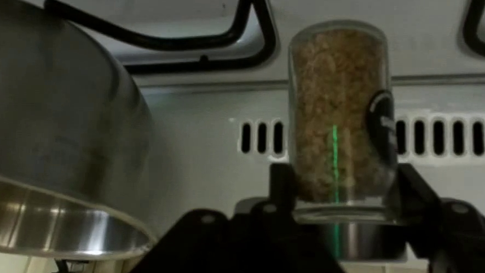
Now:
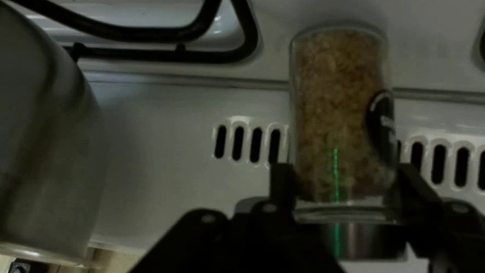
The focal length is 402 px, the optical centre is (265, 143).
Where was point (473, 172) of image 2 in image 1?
[468, 141]
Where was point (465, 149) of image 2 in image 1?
[459, 123]
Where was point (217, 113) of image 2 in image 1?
[242, 114]
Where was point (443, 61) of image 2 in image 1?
[434, 49]
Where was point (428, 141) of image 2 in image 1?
[427, 119]
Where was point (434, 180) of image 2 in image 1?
[436, 152]
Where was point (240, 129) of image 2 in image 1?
[262, 125]
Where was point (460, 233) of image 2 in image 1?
on the gripper
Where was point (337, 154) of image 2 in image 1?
moved
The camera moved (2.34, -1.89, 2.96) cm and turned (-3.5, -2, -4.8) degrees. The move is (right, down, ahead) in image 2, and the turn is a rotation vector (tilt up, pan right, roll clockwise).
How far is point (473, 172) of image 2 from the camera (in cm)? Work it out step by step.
Same point in image 1: (468, 141)
Lens distortion: small
With the camera's turn undone = (468, 141) rotated by (3.5, 2, 4.8) degrees = (487, 134)
Shift in y = 134 - 172 = -38 px
Pixels from centre = 134 - 143 = -9 px
Depth = (focal length × move down - pixels from centre × move ahead) / shift = (402 × (-1.89) - (-9) × 2.96) / (-38) = (-759.78 - (-26.64)) / (-38) = -733.14 / (-38) = 19.3 cm
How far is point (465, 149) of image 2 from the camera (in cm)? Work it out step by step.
Same point in image 1: (459, 123)
Lens distortion: small
With the camera's turn undone = (459, 123) rotated by (3.5, 2, 4.8) degrees = (479, 115)
Shift in y = 115 - 149 = -34 px
Pixels from centre = 115 - 143 = -28 px
Depth = (focal length × move down - pixels from centre × move ahead) / shift = (402 × (-1.89) - (-28) × 2.96) / (-34) = (-759.78 - (-82.88)) / (-34) = -676.9 / (-34) = 19.9 cm
